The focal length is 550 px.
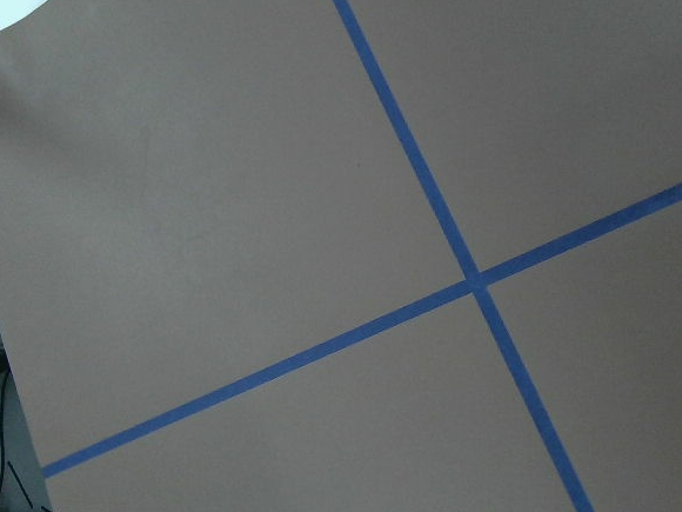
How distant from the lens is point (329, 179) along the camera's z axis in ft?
1.33

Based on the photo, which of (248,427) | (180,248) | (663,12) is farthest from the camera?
(180,248)

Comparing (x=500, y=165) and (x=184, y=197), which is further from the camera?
(x=184, y=197)

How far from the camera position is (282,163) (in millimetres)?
419

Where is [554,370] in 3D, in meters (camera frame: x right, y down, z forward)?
(0.137, 0.073, 0.346)

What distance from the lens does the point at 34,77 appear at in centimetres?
50.3

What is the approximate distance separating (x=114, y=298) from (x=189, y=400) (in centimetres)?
10.8

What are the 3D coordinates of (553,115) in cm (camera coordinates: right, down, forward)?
(14.0, -9.3, 36.0)

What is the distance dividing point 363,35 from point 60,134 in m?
0.28

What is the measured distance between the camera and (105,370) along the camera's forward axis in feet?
1.49

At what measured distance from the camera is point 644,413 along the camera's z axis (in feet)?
1.08

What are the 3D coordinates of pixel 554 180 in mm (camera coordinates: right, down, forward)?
(140, -49, 356)

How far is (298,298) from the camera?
1.330 feet

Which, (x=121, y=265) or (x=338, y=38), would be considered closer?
(x=338, y=38)

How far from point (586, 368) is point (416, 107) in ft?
0.69

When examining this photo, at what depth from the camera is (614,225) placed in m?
0.34

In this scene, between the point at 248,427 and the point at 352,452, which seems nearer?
the point at 352,452

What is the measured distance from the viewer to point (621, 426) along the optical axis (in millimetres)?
331

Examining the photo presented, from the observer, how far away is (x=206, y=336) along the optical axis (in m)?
0.43

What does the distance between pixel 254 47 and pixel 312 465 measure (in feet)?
1.05

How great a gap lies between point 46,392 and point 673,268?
487 millimetres

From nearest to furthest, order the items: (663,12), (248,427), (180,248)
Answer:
(663,12) → (248,427) → (180,248)

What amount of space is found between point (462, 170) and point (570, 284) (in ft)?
0.34
